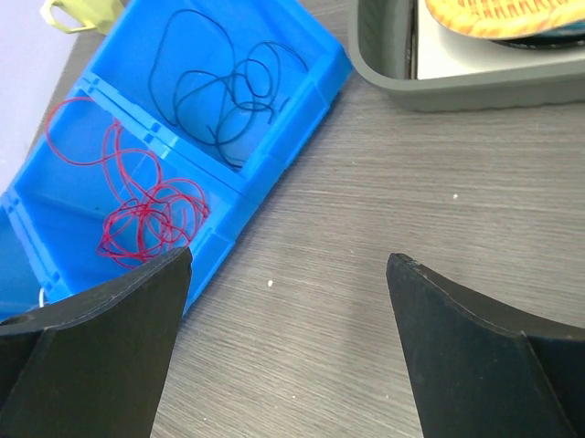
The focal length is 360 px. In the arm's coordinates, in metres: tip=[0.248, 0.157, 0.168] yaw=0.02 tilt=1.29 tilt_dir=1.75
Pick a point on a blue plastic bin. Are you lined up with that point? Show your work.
Blue plastic bin: at (58, 203)
Spot straight below the gripper: (386, 306)
Offset right in the picture ≈ -0.352 m
Offset up in the picture ≈ 0.131 m
Picture right, in the arm's axes = (cos(yaw), sin(yaw)) = (cos(0.02), sin(0.02)) = (1.000, 0.020)
Picture up, in the arm's axes = (-sin(yaw), cos(yaw)) = (-0.020, 1.000)
Move = offset right * picture right + offset up * picture up = -0.352 * (1.000, 0.020) + 0.131 * (-0.020, 1.000) = (-0.355, 0.124) m
Target = tip + move = (0.248, 0.157) + (-0.355, 0.124) = (-0.107, 0.281) m
Distance to move = sqrt((-0.355)^2 + 0.124^2) = 0.376 m
Lined up (within 0.02 m)? 0.376 >= 0.02, so no
